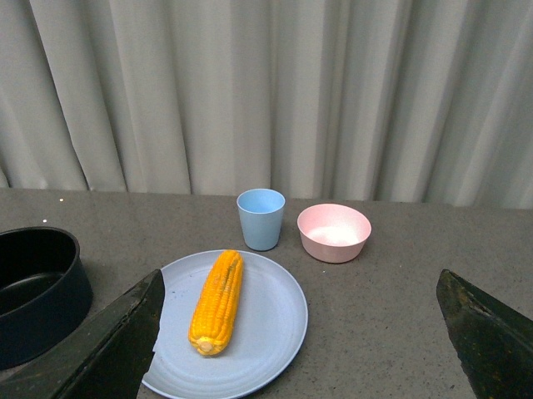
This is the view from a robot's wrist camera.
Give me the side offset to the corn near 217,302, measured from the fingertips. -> Looks like 6.7 cm left.
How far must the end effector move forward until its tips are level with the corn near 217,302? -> 20.4 cm.
